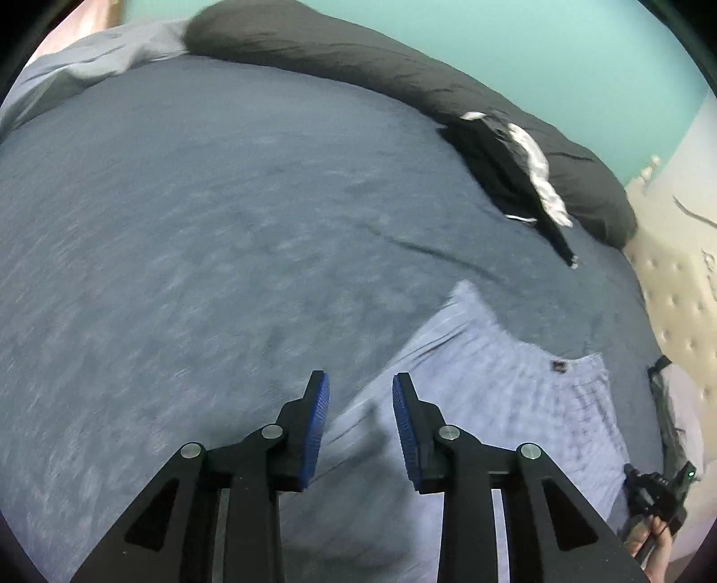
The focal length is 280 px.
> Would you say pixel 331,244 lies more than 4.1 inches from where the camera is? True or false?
True.
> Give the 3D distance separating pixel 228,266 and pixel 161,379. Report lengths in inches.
Roughly 4 inches.
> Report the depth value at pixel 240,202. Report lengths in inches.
Roughly 8 inches.
